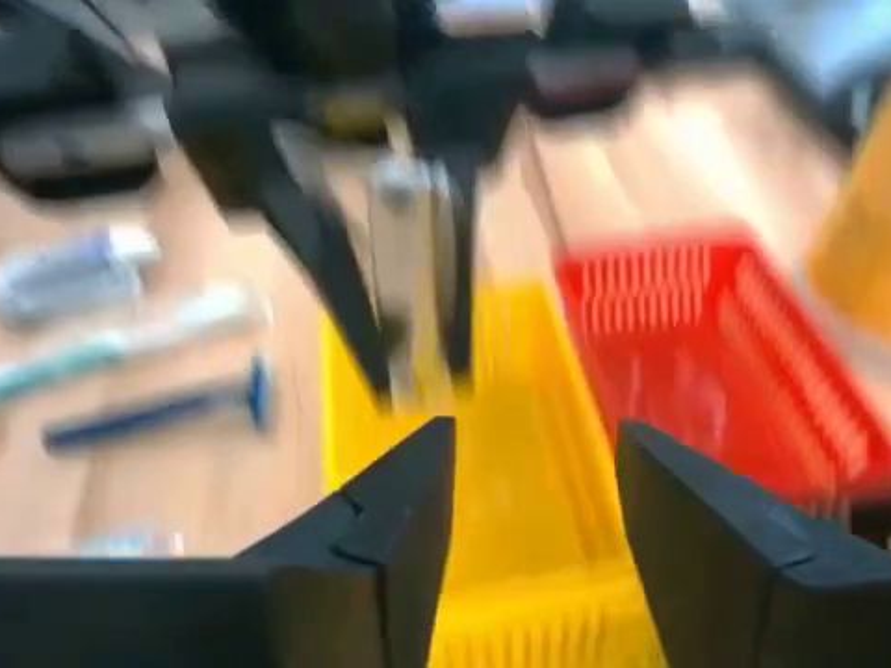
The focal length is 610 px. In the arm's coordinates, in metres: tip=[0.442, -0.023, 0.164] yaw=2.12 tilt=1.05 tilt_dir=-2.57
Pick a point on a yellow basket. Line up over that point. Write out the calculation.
Yellow basket: pixel (542, 605)
Spot straight below the gripper: (533, 626)
Gap right in the picture: about 0.004 m
Gap up in the picture: about 0.006 m
Picture right, in the arm's axes = (cos(yaw), sin(yaw)) = (cos(2.12), sin(2.12)) = (-0.522, 0.853)
Picture up, in the arm's axes = (-sin(yaw), cos(yaw)) = (-0.853, -0.522)
Move = gap right * picture right + gap up * picture up = 0.004 * (-0.522, 0.853) + 0.006 * (-0.853, -0.522) = (-0.007, 0.000) m
Target = tip + move = (0.442, -0.023) + (-0.007, 0.000) = (0.435, -0.023) m
Distance to move = sqrt((-0.007)^2 + 0.000^2) = 0.007 m
Lined up before the move (within 0.02 m)? 0.007 < 0.02, so yes
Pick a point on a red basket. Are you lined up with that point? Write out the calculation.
Red basket: pixel (711, 364)
Spot straight below the gripper: (533, 626)
Gap right in the picture: about 0.108 m
Gap up in the picture: about 0.151 m
Picture right, in the arm's axes = (cos(yaw), sin(yaw)) = (cos(2.12), sin(2.12)) = (-0.522, 0.853)
Picture up, in the arm's axes = (-sin(yaw), cos(yaw)) = (-0.853, -0.522)
Move = gap right * picture right + gap up * picture up = 0.108 * (-0.522, 0.853) + 0.151 * (-0.853, -0.522) = (-0.185, 0.013) m
Target = tip + move = (0.442, -0.023) + (-0.185, 0.013) = (0.257, -0.010) m
Distance to move = sqrt((-0.185)^2 + 0.013^2) = 0.185 m
Lined up (within 0.02 m)? 0.185 >= 0.02, so no
